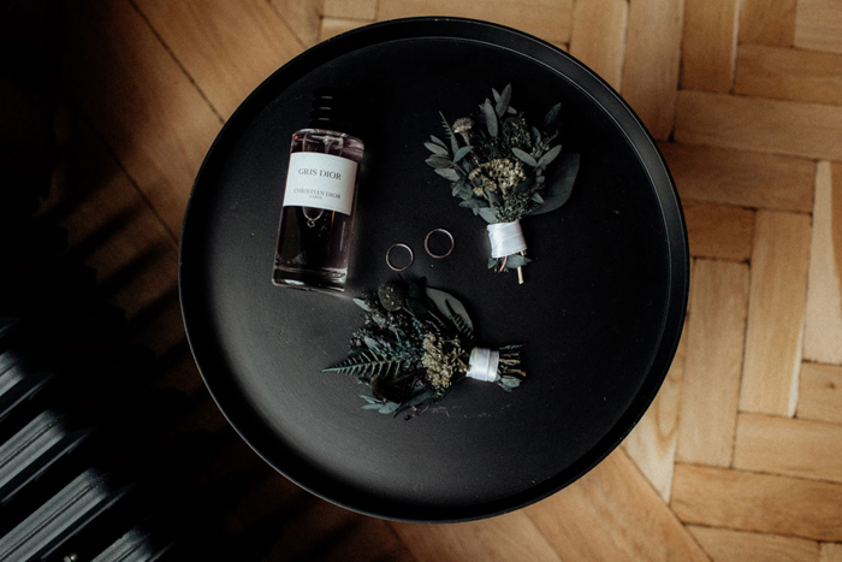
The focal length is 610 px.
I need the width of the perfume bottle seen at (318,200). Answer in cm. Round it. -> Something like 5 cm.
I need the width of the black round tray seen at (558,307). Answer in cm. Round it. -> Something like 40 cm.
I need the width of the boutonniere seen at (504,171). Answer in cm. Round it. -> Something like 10 cm.
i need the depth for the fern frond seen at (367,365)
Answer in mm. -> It's roughly 453 mm from the lens.
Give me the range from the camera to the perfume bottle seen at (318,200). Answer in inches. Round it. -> Roughly 17 in from the viewpoint.
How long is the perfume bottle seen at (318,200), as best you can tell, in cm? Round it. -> Probably 15 cm.
